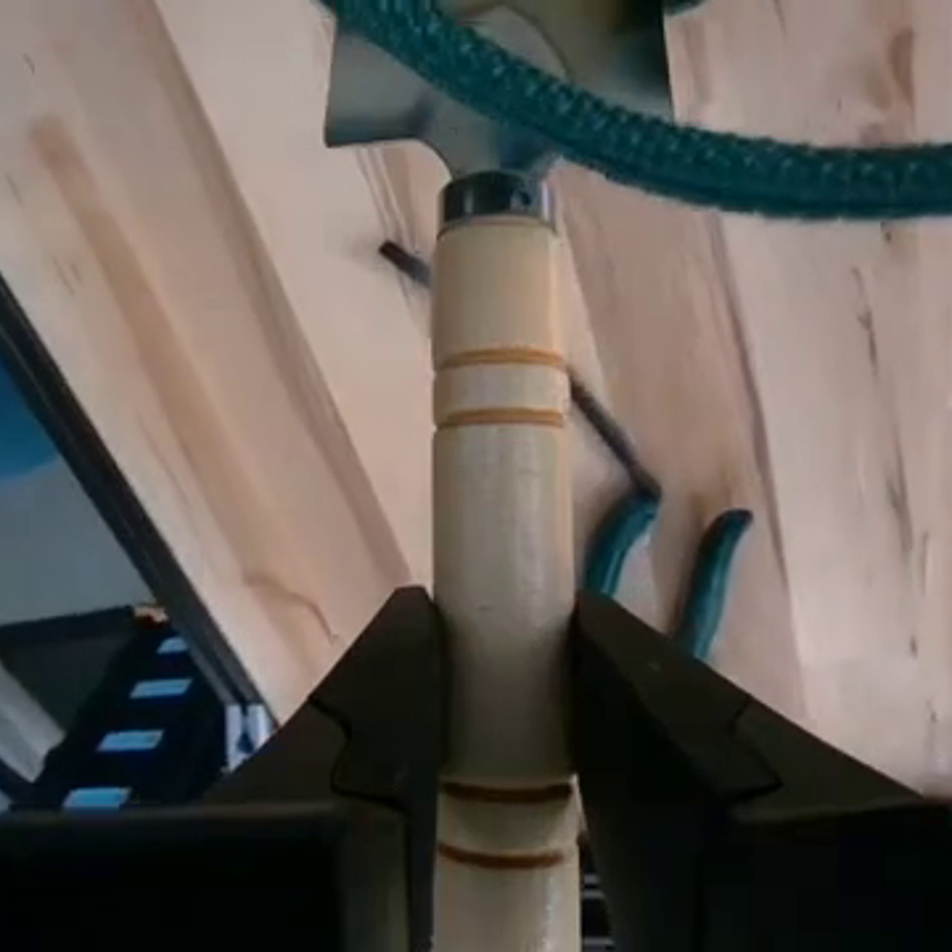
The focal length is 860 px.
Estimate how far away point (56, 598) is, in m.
1.73
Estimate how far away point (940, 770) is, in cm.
34.4
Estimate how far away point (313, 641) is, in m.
0.36
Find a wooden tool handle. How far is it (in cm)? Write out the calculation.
Pixel: (506, 897)
Edges: (434, 583), (575, 582)
Span in pixels = sqrt((575 - 434)^2 + (583 - 582)^2) = 141 px
Actual span ≈ 1.6 cm
Depth = focal length * actual span / span in pixels = 860 * 1.6 / 141 = 9.8 cm
